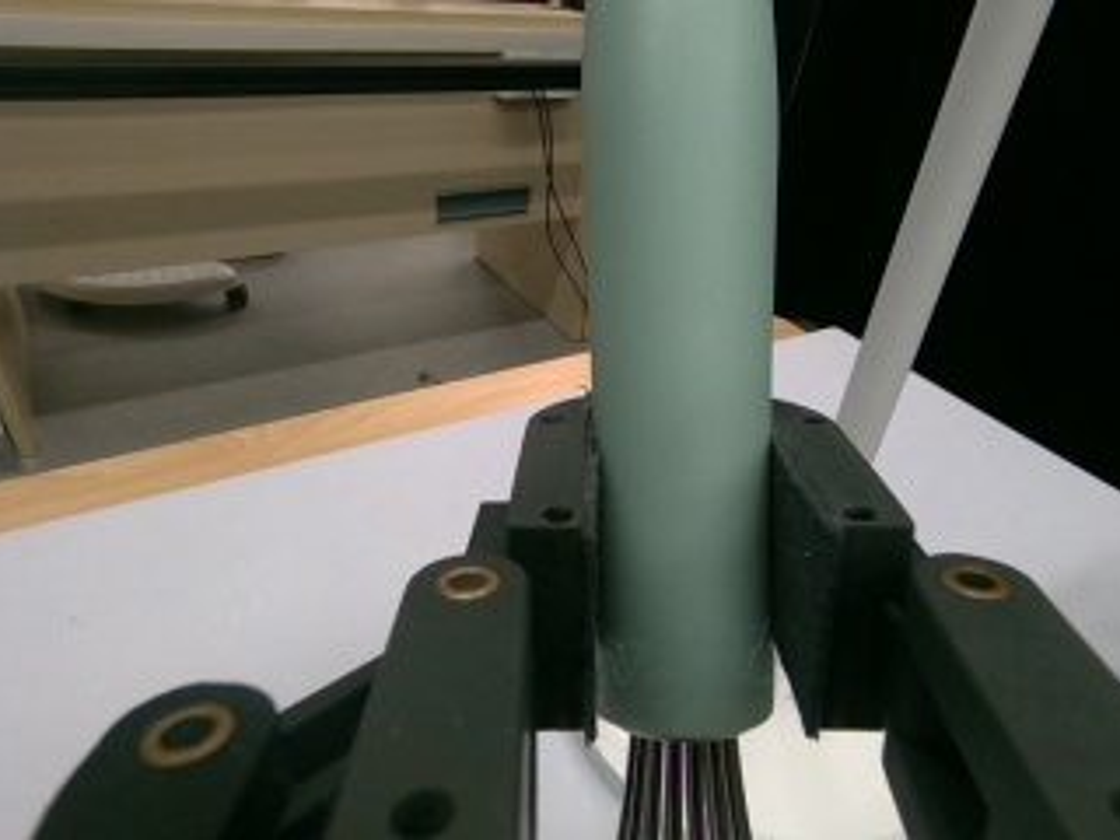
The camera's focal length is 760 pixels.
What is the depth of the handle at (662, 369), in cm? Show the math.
Actual span: about 2.2 cm
Edges: (593, 369), (768, 369)
Apparent span = 768 - 593 = 175 px
Distance = focal length * actual span / apparent span = 760 * 2.2 / 175 = 9.6 cm
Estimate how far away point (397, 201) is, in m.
1.502
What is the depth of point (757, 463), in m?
0.094
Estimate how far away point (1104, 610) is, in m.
0.425
